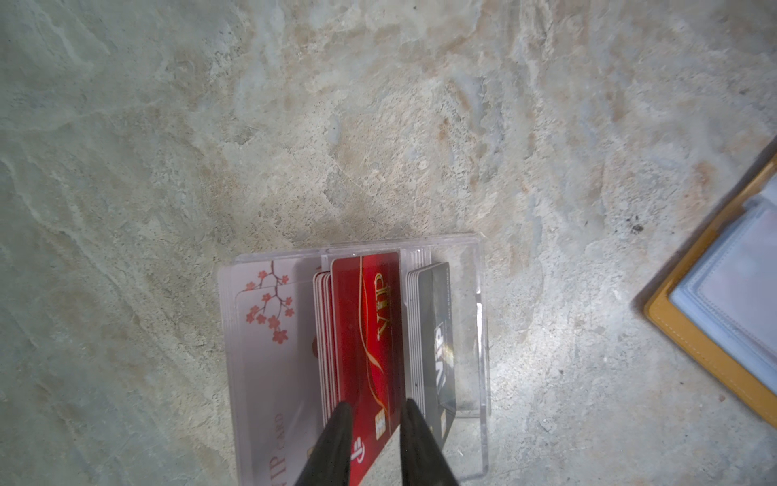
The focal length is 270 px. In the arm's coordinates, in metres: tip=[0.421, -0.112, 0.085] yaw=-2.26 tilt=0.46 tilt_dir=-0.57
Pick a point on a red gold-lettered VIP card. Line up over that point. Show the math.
Red gold-lettered VIP card: at (366, 320)
Going straight down, the gripper lands at: (376, 377)
Offset right in the picture ≈ -0.004 m
Offset up in the picture ≈ 0.025 m
Picture right, in the arm's axes = (cos(yaw), sin(yaw)) = (cos(-2.26), sin(-2.26)) = (-0.636, -0.772)
Picture up, in the arm's axes = (-sin(yaw), cos(yaw)) = (0.772, -0.636)
Move = offset right × picture right + offset up × picture up = -0.004 × (-0.636, -0.772) + 0.025 × (0.772, -0.636) = (0.022, -0.013) m
Target = tip + move = (0.421, -0.112) + (0.022, -0.013) = (0.443, -0.125) m
Distance to move = √(0.022² + (-0.013)²) = 0.026 m
Lined up already (within 0.02 m)? 0.026 ≥ 0.02, so no
